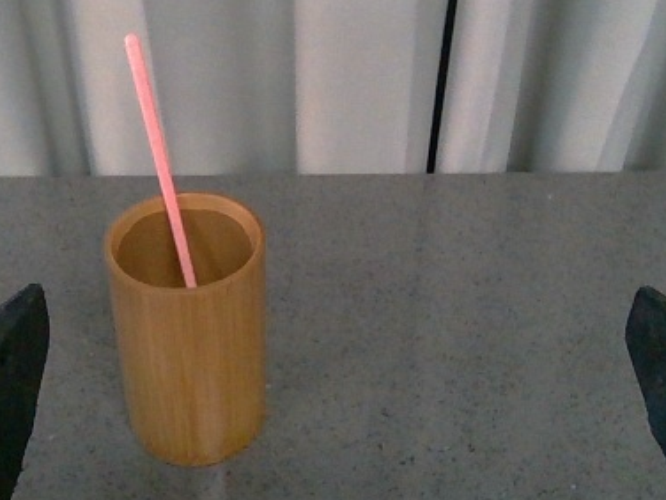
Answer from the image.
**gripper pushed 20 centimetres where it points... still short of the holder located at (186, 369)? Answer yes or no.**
no

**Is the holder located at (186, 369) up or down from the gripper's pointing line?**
down

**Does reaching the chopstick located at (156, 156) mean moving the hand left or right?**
left

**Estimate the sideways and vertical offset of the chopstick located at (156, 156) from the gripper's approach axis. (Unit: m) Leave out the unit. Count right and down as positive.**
-0.068, 0.125

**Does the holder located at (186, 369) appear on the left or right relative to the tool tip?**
left

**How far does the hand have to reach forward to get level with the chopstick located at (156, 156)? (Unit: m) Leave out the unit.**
0.249

